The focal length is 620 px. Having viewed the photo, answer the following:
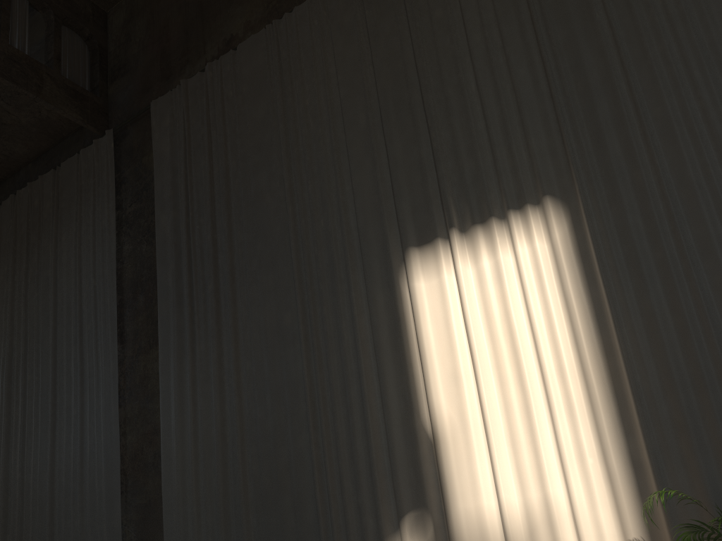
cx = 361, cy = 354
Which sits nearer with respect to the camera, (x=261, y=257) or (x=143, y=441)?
(x=261, y=257)

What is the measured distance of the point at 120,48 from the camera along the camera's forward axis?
1135 centimetres

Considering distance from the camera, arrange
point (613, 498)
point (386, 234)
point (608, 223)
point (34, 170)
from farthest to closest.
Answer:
point (34, 170) → point (386, 234) → point (608, 223) → point (613, 498)

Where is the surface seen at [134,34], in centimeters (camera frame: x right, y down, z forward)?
(-410, -579, 1120)

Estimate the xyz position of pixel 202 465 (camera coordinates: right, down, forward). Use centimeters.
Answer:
(-211, 147, 821)

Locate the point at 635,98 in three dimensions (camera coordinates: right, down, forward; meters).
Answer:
(2.64, -2.46, 5.96)

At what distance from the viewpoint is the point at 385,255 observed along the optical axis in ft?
23.7

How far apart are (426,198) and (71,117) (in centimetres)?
698

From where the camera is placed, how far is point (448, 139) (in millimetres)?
7091

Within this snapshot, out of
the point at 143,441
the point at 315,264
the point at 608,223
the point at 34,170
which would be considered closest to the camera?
the point at 608,223

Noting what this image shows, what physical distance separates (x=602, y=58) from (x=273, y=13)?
207 inches

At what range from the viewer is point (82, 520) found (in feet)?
30.4

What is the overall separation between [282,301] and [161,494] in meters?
3.30

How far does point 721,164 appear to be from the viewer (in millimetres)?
5509

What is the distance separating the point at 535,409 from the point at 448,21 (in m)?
4.72

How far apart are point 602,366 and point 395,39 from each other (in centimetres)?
487

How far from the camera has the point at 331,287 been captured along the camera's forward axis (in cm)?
759

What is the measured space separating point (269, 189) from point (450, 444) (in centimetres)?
434

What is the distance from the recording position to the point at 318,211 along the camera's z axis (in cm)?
791

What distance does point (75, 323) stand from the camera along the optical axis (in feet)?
33.7

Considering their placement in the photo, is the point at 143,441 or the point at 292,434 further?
the point at 143,441

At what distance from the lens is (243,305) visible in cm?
830
